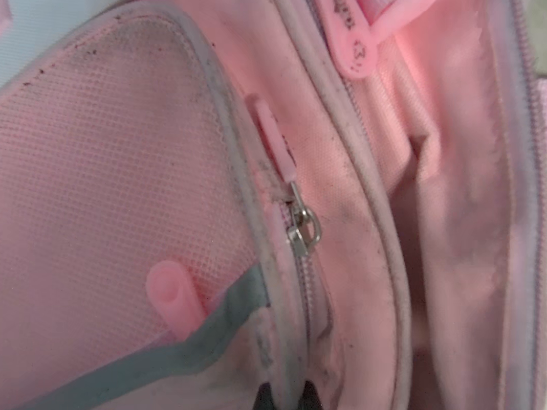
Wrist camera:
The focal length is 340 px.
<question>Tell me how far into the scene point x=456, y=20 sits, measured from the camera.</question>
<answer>8.4 centimetres</answer>
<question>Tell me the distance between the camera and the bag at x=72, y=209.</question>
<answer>11.2 centimetres</answer>
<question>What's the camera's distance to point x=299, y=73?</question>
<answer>9.2 centimetres</answer>
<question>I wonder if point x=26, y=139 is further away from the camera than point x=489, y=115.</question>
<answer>yes</answer>
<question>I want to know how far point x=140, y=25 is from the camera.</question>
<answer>10.3 centimetres</answer>
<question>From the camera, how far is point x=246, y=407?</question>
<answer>9.5 centimetres</answer>
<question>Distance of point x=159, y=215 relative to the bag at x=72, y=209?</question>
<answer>3.2 centimetres</answer>
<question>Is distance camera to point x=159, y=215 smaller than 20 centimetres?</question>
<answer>yes</answer>
